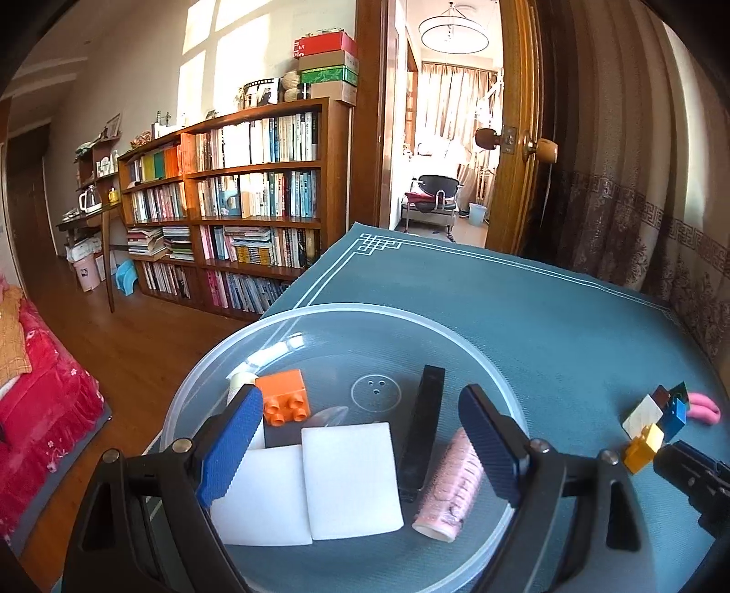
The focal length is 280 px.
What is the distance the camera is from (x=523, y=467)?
0.061 meters

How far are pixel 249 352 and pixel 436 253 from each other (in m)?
0.330

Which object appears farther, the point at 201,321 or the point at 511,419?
the point at 201,321

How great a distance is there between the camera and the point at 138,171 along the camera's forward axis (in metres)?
1.236

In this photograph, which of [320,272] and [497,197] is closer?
[320,272]

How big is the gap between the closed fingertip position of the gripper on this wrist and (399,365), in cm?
9.8

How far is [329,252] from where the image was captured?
1.357ft

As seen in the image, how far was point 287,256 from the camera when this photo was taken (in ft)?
4.149

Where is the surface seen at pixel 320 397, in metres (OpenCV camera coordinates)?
(-0.029, 0.062, 0.197)

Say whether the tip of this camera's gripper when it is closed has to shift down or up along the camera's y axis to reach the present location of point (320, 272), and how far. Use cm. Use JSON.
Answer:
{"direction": "up", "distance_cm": 8.6}

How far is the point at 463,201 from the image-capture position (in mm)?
3656

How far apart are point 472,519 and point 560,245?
829mm

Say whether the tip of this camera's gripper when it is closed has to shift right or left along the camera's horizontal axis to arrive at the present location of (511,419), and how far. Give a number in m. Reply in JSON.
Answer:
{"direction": "right", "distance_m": 0.053}

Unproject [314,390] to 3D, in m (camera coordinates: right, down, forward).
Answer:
(-0.034, 0.059, 0.202)

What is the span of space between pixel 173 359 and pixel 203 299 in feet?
1.584

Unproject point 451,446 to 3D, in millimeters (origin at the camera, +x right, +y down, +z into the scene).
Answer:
(53, 79, 144)

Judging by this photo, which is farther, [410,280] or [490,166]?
[490,166]

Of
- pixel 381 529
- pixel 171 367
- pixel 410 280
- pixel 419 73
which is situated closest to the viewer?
pixel 381 529

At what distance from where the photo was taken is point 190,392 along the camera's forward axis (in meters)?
0.160

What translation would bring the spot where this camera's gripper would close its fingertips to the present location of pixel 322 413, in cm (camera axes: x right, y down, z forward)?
(-2.5, 3.6, 5.5)

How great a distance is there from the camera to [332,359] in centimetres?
22.8

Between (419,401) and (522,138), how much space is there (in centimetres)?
52.7

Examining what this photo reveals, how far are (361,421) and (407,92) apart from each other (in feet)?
13.809

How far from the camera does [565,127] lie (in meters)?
0.555

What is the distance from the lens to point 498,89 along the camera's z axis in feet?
8.547

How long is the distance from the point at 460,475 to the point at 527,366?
0.150m

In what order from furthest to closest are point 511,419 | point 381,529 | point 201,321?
point 201,321, point 381,529, point 511,419
